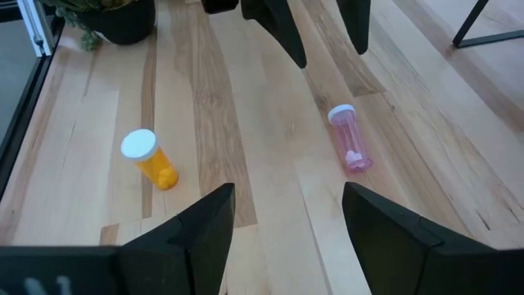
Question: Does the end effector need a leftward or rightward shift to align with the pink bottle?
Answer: right

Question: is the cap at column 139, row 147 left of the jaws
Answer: yes

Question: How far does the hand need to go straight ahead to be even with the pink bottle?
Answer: 5.6 in in the pointing direction.

